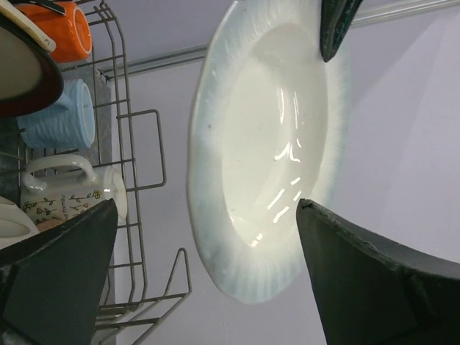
1. Is the orange mug leftward or rightward of the gripper?
left
2. How much farther forward along the gripper's axis is the cream three-section plate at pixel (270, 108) than the fingertips (m)? Digits only.
0.086
3. How far is the cream three-section plate laterally from where the fingertips are (m)? Digits only. Positive means right.
+0.042
4. Is the orange mug beyond where the jaws end up after a 0.24 meters advance along their pointing direction? True or false?
True.
